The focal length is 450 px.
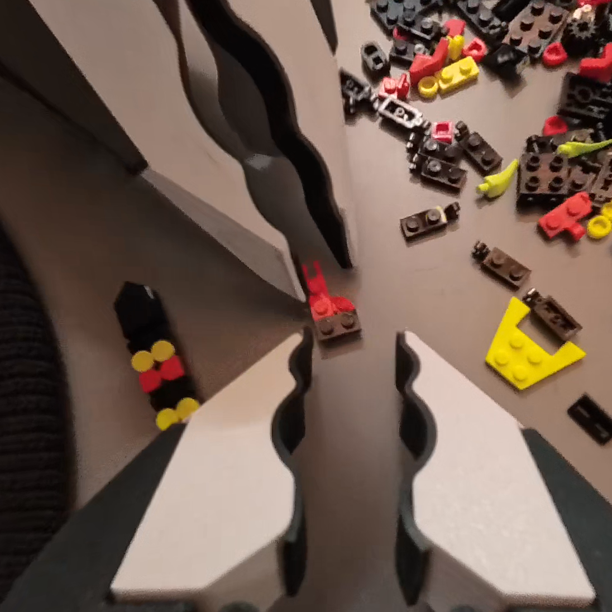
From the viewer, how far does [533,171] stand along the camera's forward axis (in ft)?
0.540

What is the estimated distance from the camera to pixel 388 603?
5.25 inches

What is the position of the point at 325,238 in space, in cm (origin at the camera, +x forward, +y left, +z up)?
(16.8, -0.9, 2.2)

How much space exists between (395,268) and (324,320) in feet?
0.112

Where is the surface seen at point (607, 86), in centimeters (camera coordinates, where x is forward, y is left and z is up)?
(17.1, -11.5, 8.1)

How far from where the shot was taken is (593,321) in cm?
14.9

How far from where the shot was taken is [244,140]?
0.625ft

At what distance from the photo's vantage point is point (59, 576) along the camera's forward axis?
64 millimetres

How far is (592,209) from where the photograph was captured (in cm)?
15.9

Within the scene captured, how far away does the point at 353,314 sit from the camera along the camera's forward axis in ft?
0.539

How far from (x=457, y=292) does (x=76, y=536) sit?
0.138m

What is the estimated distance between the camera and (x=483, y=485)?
7.2 cm

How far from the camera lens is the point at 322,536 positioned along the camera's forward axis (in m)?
0.145

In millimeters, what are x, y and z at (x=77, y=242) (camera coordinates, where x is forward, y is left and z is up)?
(207, 92, 23)
